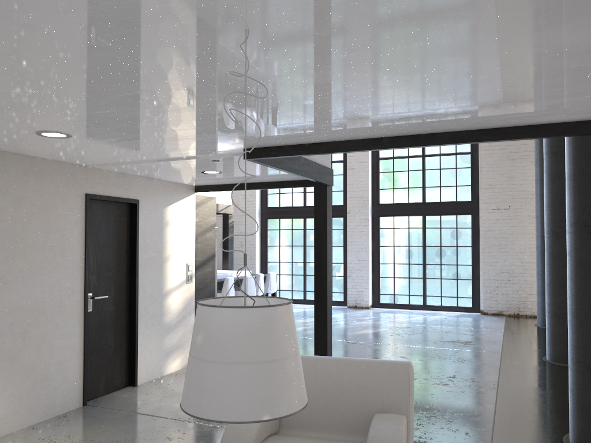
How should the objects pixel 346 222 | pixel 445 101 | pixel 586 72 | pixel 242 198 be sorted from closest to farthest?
pixel 586 72
pixel 445 101
pixel 346 222
pixel 242 198

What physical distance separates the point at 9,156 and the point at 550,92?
3.94m

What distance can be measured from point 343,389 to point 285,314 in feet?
5.60

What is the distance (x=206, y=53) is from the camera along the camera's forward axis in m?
2.02

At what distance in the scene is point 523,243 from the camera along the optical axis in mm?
10849

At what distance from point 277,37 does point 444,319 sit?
947cm

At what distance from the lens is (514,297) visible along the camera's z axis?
10.9 metres

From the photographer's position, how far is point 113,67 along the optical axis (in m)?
2.17

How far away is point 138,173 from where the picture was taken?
5.43 m

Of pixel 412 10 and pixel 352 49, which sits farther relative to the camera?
pixel 352 49

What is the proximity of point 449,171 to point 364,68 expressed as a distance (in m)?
10.2

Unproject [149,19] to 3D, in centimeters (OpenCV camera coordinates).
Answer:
(-49, -70, 172)

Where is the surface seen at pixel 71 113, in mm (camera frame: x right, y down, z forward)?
(-1289, -668, 2942)

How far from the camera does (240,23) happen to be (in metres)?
1.75

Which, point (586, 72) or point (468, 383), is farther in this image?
point (468, 383)

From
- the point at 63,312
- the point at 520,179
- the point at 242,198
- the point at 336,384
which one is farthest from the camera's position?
the point at 242,198

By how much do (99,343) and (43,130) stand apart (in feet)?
8.24

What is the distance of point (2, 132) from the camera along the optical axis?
11.3 ft

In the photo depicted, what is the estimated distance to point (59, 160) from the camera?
4.57 m

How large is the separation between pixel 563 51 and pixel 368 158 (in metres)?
10.3

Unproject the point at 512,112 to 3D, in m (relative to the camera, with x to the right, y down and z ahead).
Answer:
(1.24, -0.67, 2.93)

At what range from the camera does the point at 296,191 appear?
13.3 metres

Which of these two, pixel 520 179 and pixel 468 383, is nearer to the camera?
pixel 468 383
